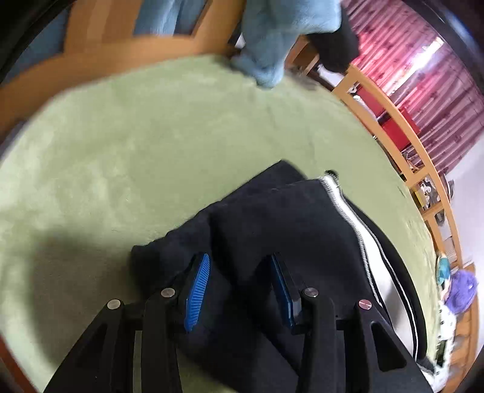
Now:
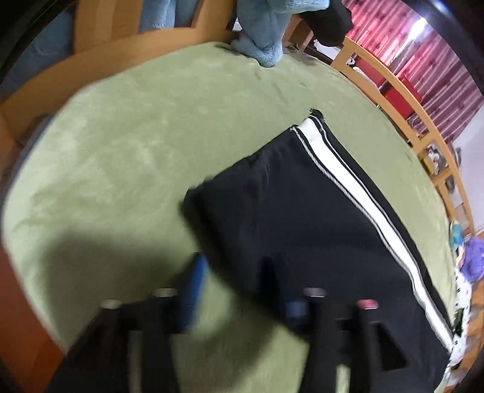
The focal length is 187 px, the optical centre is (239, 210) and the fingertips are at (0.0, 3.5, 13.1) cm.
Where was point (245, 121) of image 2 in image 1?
[225, 150]
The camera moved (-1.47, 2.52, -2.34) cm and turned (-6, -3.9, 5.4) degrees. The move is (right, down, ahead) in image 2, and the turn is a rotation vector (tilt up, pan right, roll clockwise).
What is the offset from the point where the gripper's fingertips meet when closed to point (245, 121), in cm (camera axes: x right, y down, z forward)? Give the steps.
Same point in image 1: (225, 150)
Lens distortion: too large to triangulate
Depth by eye ≈ 19.7 cm
Right of the camera ≈ 0.7 cm
Down from the camera ≈ -10.2 cm
From the fingertips = (right, down, depth) − fingertips = (0.7, -10.2, 19.7) − (0.0, 3.5, 13.1) = (0.7, -13.7, 6.6) cm
Between the fingers? no
